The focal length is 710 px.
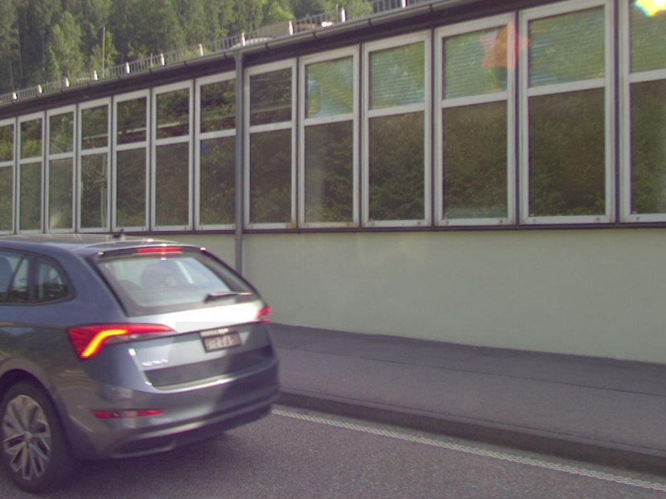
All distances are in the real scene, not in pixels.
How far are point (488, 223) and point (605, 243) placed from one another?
121cm

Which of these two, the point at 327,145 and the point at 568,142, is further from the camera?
the point at 327,145

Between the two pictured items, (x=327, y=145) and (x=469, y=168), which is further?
(x=327, y=145)

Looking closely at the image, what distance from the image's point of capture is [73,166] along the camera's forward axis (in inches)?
538

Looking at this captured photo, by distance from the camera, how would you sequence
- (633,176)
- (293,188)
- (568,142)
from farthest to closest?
(293,188) > (568,142) > (633,176)

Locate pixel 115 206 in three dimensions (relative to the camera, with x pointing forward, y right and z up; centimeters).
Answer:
(1210, -383, 74)

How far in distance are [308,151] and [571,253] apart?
3.72 m

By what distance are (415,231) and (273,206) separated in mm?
3168

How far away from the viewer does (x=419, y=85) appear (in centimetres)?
924

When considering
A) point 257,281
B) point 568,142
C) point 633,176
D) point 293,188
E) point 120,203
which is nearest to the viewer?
point 257,281

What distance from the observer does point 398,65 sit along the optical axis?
9400 millimetres

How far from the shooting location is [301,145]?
1006cm

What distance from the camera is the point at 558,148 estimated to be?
8861mm

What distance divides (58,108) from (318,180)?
5831mm

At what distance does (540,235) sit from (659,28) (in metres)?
2.35

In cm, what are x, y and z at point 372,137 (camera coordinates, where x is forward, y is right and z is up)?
(955, 48, 143)

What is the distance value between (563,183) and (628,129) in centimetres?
105

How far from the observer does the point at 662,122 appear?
8.72 m

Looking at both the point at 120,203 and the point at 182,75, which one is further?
the point at 120,203

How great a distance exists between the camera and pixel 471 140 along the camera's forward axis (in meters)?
8.93

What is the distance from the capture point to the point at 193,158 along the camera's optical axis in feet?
36.2

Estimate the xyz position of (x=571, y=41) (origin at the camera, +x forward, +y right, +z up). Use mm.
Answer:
(8321, 2544, 2218)

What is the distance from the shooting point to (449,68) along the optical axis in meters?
9.15
